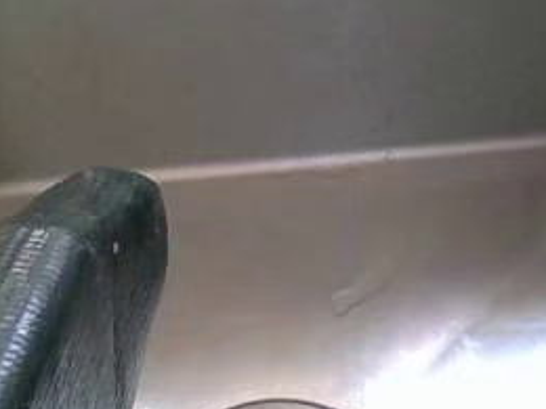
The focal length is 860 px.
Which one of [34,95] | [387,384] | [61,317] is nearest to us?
[61,317]

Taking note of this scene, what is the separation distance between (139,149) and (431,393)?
194mm

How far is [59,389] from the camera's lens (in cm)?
6.7

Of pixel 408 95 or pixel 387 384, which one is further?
pixel 408 95

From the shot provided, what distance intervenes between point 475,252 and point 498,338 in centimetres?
5.2

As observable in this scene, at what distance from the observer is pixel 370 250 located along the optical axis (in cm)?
41.7

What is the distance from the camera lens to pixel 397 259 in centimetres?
41.3

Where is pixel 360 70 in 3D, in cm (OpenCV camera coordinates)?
(4.4, -6.9, 42.0)

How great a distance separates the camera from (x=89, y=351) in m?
0.074

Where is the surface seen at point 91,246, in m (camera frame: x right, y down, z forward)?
(-0.016, 0.004, 0.076)

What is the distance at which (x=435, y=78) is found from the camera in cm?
42.8

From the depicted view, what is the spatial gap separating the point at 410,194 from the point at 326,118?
6.0cm

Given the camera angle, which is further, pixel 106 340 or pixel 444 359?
pixel 444 359

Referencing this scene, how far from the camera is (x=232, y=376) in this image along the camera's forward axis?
372mm

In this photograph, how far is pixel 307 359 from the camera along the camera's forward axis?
37.6 cm

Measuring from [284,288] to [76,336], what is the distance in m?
0.335

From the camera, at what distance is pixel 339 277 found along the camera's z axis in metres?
0.407

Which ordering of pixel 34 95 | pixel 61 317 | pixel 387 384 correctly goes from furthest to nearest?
pixel 34 95 > pixel 387 384 > pixel 61 317

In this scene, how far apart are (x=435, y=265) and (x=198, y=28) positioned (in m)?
0.163

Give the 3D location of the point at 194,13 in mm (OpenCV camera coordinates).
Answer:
(-37, -91, 390)

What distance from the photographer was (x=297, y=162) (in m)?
0.456

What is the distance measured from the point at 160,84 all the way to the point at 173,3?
4.6 cm

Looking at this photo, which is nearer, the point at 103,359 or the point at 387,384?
the point at 103,359
